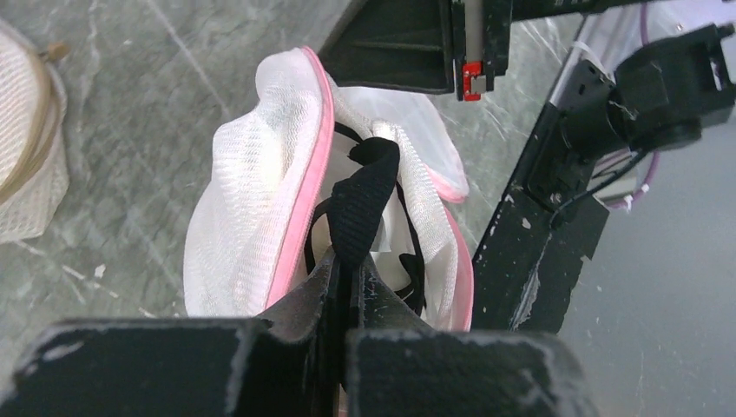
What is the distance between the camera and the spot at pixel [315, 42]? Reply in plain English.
It's 345 mm away.

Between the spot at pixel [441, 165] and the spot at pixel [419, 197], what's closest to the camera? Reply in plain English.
The spot at pixel [419, 197] is the nearer one.

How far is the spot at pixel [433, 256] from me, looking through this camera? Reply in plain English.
Around 173 mm.

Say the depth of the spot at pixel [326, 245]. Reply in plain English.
The camera is 138 mm from the spot at pixel [326, 245].

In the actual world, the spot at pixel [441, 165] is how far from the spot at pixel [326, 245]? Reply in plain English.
Estimated: 230 mm.

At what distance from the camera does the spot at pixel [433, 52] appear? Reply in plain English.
180 mm.

